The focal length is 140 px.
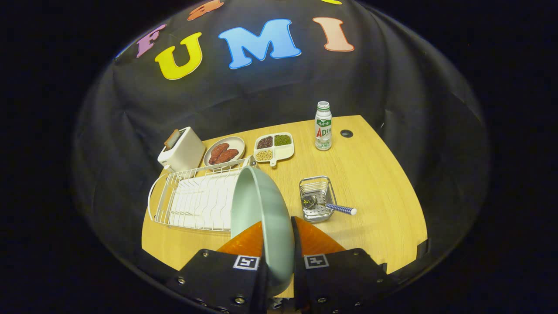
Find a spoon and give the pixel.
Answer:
(335,208)

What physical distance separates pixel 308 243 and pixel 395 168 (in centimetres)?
48.3

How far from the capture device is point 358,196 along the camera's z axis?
0.362 metres

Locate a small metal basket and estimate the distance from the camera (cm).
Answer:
(320, 196), 36.4 cm

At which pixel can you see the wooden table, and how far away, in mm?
[370, 183], 380 mm

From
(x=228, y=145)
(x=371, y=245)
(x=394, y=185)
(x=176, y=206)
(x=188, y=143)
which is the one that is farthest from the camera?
(x=228, y=145)

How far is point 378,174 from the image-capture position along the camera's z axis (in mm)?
393

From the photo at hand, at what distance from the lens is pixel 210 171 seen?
53.1 centimetres

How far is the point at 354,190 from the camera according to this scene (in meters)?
0.379

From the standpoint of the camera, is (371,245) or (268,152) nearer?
(371,245)

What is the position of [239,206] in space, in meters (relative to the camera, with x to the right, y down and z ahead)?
(-0.075, 0.085, 0.226)

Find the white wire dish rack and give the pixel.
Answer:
(192, 200)

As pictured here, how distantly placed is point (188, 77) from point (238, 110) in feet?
1.213

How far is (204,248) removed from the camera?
31.1 cm

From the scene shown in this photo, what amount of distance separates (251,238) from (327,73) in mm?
778

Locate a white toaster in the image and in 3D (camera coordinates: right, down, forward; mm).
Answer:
(181,150), at (-411, -56, 467)

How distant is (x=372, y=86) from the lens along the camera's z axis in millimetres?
579

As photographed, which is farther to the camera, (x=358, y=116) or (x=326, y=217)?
(x=358, y=116)

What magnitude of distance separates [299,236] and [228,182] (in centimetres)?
42.7

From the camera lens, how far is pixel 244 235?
0.098 m

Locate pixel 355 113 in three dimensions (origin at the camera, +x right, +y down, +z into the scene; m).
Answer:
(0.435, -0.343, 0.743)

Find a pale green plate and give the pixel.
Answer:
(261,209)

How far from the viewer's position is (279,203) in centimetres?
11.1
